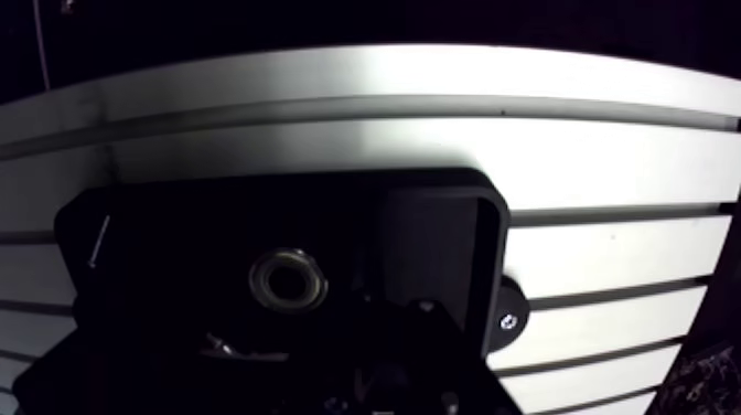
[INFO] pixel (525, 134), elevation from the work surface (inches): 0
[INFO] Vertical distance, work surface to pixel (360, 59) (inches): 0
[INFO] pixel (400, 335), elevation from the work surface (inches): 3
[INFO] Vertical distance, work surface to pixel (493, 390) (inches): 4
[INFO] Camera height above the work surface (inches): 6
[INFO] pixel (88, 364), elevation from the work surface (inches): 4
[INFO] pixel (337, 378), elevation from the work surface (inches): 4
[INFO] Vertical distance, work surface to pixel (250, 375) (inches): 4
